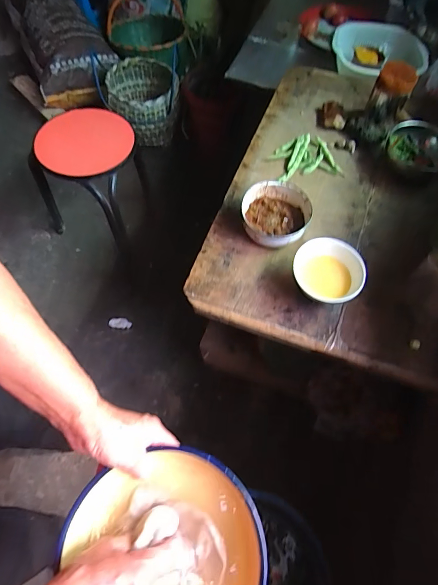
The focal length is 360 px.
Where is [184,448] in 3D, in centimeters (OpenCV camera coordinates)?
(-3.6, 16.3, 37.5)

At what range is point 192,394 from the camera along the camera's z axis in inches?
43.99

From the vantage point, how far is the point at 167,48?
5.203 feet

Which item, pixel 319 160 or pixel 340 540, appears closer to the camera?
pixel 340 540

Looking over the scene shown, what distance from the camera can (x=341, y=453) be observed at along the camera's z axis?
81.2cm

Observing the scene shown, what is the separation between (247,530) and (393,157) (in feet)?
2.70

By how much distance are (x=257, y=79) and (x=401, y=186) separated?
0.65 m

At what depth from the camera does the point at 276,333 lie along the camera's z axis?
66.5 cm

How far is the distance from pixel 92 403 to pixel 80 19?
1.92 metres

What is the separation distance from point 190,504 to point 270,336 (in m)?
0.34

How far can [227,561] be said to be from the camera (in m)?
0.36

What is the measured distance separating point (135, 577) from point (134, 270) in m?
1.13

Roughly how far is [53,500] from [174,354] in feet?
1.74

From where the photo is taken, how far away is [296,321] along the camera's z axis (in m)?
0.68

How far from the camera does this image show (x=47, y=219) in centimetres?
140.6

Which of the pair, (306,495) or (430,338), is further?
(306,495)

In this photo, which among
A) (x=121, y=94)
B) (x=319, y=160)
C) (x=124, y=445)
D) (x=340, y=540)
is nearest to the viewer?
(x=124, y=445)

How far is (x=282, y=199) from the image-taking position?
769 millimetres

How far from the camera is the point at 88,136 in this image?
1044 mm

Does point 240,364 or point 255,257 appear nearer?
point 255,257

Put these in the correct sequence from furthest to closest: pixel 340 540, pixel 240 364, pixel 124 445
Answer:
pixel 240 364
pixel 340 540
pixel 124 445

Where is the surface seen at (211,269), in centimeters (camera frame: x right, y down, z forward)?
(-1.6, -4.5, 72.4)

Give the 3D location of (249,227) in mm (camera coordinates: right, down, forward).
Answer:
(60, -126, 700)
